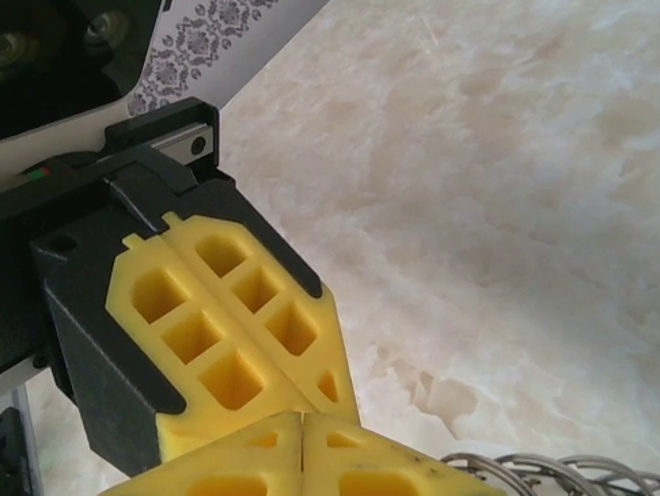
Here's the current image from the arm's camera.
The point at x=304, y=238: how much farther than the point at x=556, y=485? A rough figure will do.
Depth difference is 8in.

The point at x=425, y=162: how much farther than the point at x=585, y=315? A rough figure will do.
Depth difference is 6in.

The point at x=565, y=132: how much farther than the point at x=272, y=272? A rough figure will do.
Depth difference is 10in.

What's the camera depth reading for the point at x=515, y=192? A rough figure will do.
The depth is 15in.

